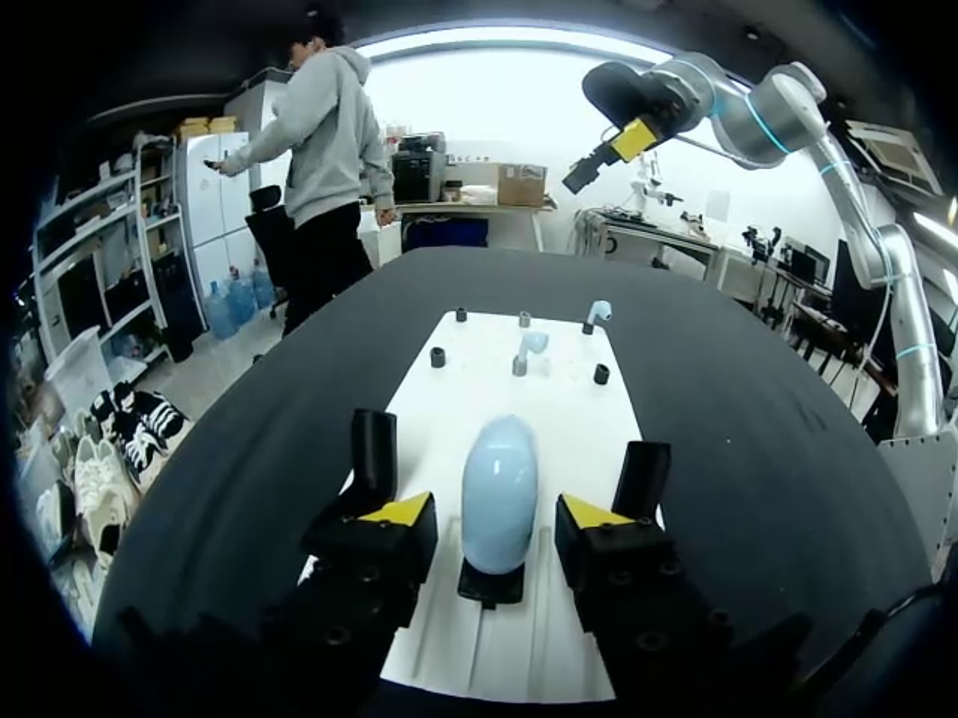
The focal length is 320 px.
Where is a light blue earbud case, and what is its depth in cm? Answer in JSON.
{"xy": [497, 479], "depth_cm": 8.9}
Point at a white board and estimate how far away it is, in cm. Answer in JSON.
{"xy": [578, 412], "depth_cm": 19.7}
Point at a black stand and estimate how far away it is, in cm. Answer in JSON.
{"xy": [491, 581], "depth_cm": 8.7}
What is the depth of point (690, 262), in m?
2.335
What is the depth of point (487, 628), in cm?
9.0
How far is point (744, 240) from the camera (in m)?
2.213
